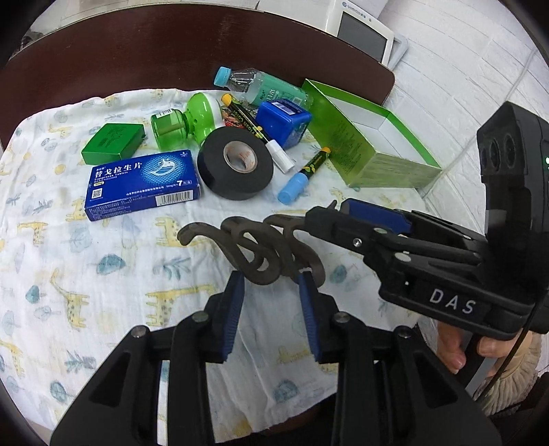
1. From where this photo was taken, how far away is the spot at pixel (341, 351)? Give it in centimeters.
Roughly 6.2 centimetres.
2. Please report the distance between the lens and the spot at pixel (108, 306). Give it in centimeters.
It's about 10.4 centimetres away.
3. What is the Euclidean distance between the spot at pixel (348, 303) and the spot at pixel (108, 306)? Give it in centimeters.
That's roughly 19.4 centimetres.
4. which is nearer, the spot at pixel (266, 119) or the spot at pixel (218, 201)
Should be the spot at pixel (218, 201).
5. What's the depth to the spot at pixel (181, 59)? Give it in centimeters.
Approximately 20.3 centimetres.
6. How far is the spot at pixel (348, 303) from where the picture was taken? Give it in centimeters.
It's 17.0 centimetres away.
